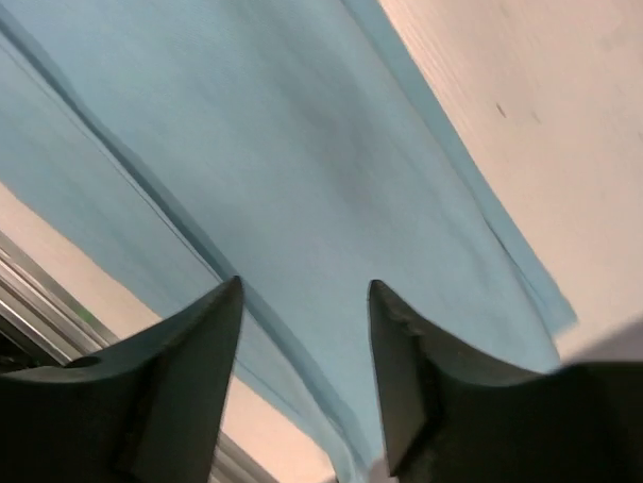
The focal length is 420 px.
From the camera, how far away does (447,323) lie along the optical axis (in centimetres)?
29.6

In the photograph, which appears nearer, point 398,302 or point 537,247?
point 398,302

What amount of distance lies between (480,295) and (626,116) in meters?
0.14

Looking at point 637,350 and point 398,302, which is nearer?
point 398,302

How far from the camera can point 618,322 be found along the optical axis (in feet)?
0.98

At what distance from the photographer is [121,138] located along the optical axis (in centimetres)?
24.4

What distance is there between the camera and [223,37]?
0.730 feet

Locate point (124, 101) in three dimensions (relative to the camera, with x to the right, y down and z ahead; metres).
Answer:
(-0.112, -0.079, 0.235)

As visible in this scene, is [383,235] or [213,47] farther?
[383,235]

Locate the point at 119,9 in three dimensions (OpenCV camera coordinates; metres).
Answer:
(-0.105, -0.121, 0.216)

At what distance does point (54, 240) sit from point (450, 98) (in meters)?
0.26

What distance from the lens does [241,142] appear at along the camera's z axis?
0.24 metres

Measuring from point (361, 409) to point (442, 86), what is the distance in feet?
0.79

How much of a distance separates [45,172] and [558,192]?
1.040ft

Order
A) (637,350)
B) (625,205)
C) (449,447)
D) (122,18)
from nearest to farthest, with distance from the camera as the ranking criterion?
1. (449,447)
2. (122,18)
3. (625,205)
4. (637,350)

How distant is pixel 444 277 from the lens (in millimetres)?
281

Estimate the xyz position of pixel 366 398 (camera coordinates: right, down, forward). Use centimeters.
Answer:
(3.5, 12.2, 32.2)

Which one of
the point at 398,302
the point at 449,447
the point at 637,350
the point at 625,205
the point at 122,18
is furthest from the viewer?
the point at 637,350

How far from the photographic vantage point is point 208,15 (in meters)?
0.22

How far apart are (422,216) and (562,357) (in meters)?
0.16

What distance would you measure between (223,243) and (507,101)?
192mm

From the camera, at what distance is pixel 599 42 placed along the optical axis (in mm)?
226

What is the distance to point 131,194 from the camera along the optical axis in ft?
0.84
